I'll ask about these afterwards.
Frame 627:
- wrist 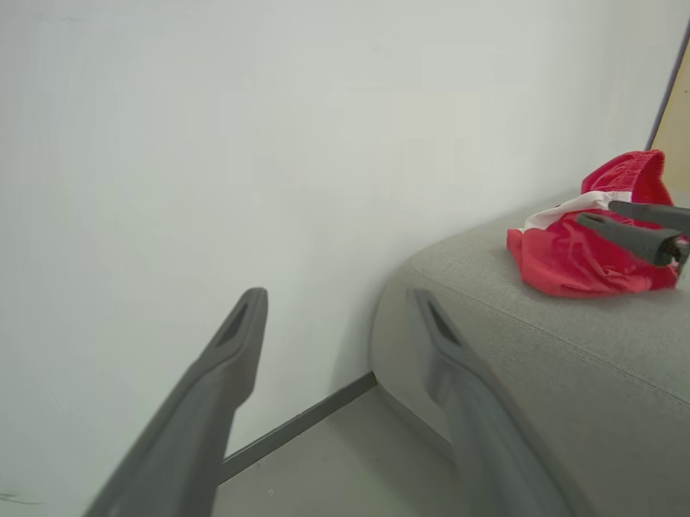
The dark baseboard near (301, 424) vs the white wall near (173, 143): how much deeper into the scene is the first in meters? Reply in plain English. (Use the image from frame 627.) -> How much farther the dark baseboard near (301, 424) is than the white wall near (173, 143) from the camera: 0.308 m.
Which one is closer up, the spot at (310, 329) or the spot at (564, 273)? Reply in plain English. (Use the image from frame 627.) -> Of the spot at (310, 329) and the spot at (564, 273), the shallower in depth is the spot at (564, 273).
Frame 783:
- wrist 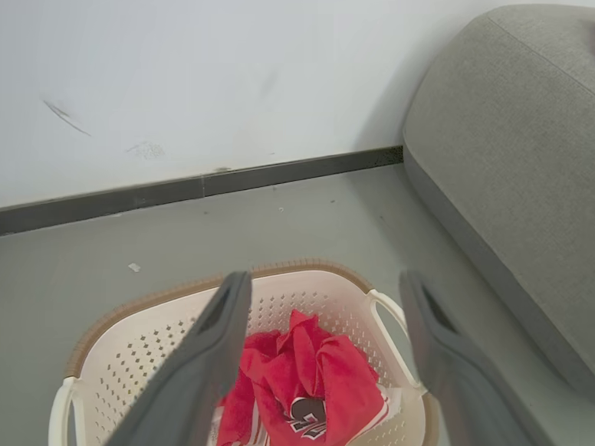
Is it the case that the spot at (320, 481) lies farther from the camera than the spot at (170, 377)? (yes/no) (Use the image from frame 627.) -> Yes
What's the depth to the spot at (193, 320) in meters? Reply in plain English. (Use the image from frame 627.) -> The camera's distance to the spot at (193, 320) comes out to 0.427 m.
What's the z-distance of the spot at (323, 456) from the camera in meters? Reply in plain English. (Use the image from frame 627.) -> The range from the camera to the spot at (323, 456) is 0.613 m.
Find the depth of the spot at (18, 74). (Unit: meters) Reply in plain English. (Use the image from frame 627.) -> The z-distance from the camera to the spot at (18, 74) is 0.249 m.
